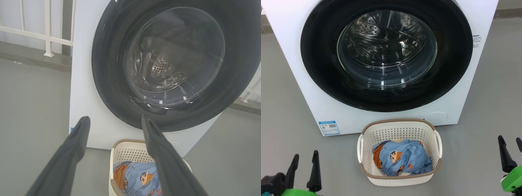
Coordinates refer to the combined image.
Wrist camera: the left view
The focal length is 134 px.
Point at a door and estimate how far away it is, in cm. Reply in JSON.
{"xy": [108, 68], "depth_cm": 36.6}
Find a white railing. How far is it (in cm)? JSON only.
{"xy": [47, 27], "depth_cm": 95.4}
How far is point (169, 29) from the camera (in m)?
0.364
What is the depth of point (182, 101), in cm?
46.7
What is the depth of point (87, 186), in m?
0.461
